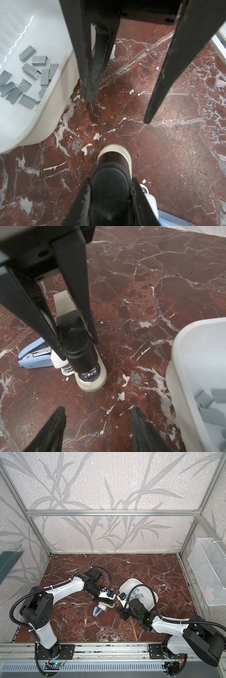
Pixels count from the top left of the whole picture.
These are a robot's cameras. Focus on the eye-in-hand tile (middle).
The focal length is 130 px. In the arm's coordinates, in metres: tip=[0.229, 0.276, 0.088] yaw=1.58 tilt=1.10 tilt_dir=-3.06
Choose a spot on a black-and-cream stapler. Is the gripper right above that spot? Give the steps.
Black-and-cream stapler: at (84, 363)
Spot straight below the gripper: (104, 423)
Error right in the picture ≈ -0.008 m
Error up in the picture ≈ 0.034 m
Picture right, in the arm's axes = (cos(yaw), sin(yaw)) = (cos(1.58), sin(1.58)) = (-0.009, 1.000)
Picture up, in the arm's axes = (-sin(yaw), cos(yaw)) = (-1.000, -0.009)
Move = error right × picture right + error up × picture up = -0.008 × (-0.009, 1.000) + 0.034 × (-1.000, -0.009) = (-0.034, -0.008) m
New position = tip + move = (0.229, 0.276) + (-0.034, -0.008) = (0.195, 0.268) m
Distance to move = √((-0.034)² + (-0.008)²) = 0.035 m
Lined up (within 0.02 m)? 0.035 ≥ 0.02, so no
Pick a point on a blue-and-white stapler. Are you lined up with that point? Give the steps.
Blue-and-white stapler: at (35, 357)
Spot straight below the gripper: (104, 423)
Error right in the picture ≈ -0.098 m
Error up in the picture ≈ 0.080 m
Picture right, in the arm's axes = (cos(yaw), sin(yaw)) = (cos(1.58), sin(1.58)) = (-0.009, 1.000)
Picture up, in the arm's axes = (-sin(yaw), cos(yaw)) = (-1.000, -0.009)
Move = error right × picture right + error up × picture up = -0.098 × (-0.009, 1.000) + 0.080 × (-1.000, -0.009) = (-0.079, -0.099) m
New position = tip + move = (0.229, 0.276) + (-0.079, -0.099) = (0.150, 0.177) m
Distance to move = √((-0.079)² + (-0.099)²) = 0.127 m
Lined up (within 0.02 m)? 0.127 ≥ 0.02, so no
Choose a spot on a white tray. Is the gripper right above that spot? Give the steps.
White tray: at (174, 363)
Spot straight below the gripper: (104, 423)
Error right in the picture ≈ 0.073 m
Error up in the picture ≈ 0.038 m
Picture right, in the arm's axes = (cos(yaw), sin(yaw)) = (cos(1.58), sin(1.58)) = (-0.009, 1.000)
Picture up, in the arm's axes = (-sin(yaw), cos(yaw)) = (-1.000, -0.009)
Move = error right × picture right + error up × picture up = 0.073 × (-0.009, 1.000) + 0.038 × (-1.000, -0.009) = (-0.039, 0.073) m
New position = tip + move = (0.229, 0.276) + (-0.039, 0.073) = (0.190, 0.349) m
Distance to move = √((-0.039)² + 0.073²) = 0.083 m
Lined up (within 0.02 m)? 0.083 ≥ 0.02, so no
